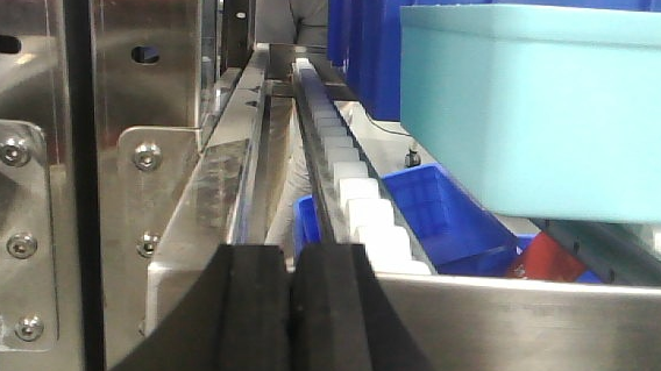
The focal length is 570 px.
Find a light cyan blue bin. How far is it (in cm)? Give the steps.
Location: (538, 101)
Edge pixels: (533, 6), (533, 216)
Span in pixels = 216 − 6 = 210 px
Actual span ≈ 10.8 cm
Distance from the camera = focal length × actual span ÷ span in pixels = 570 × 10.8 ÷ 210 = 29.3 cm
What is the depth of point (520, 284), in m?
0.179
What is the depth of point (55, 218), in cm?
27.9
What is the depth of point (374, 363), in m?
0.078
